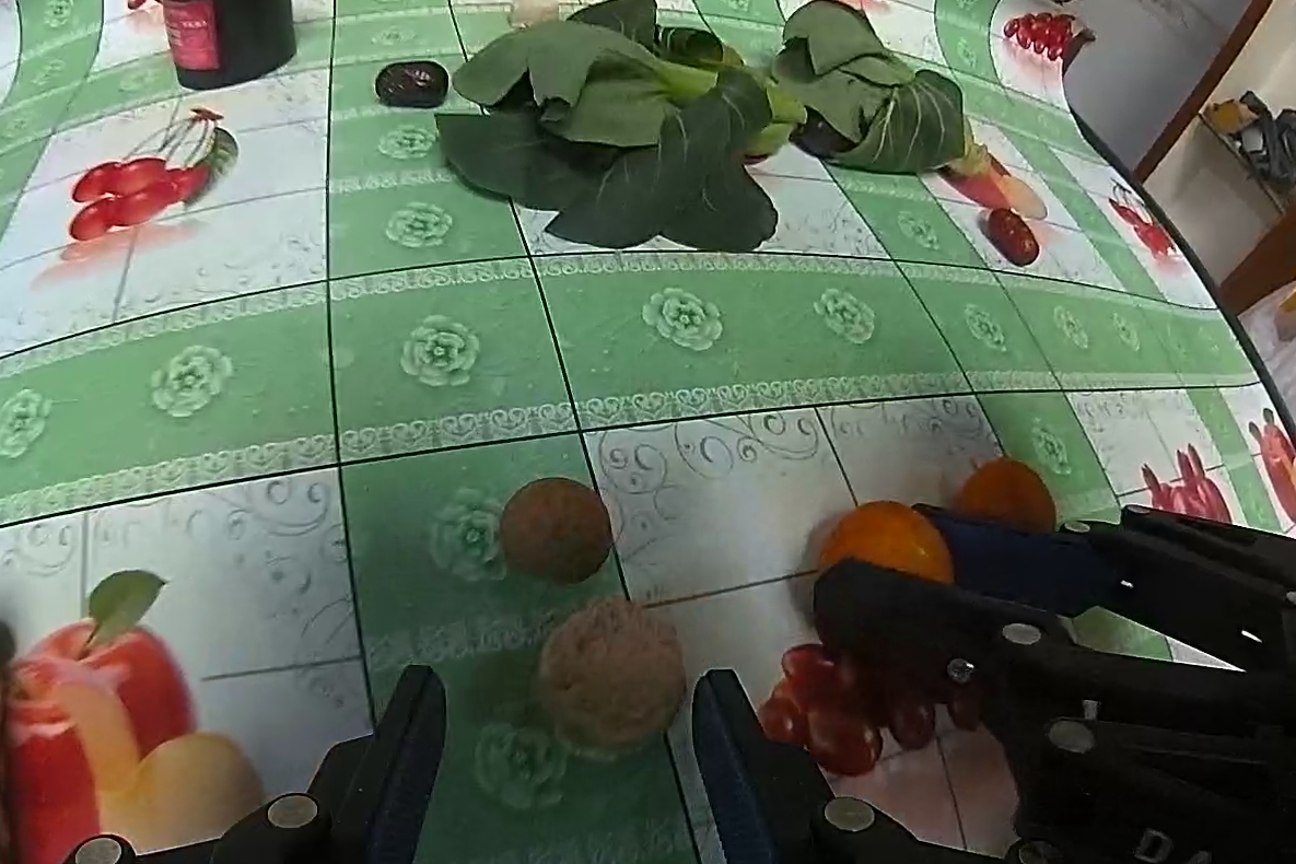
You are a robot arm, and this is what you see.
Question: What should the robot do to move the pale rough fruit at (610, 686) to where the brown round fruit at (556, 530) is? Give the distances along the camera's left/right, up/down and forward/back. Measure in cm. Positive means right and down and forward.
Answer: [-1.0, -2.8, 1.3]

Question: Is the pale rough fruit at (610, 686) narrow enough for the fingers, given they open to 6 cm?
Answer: yes

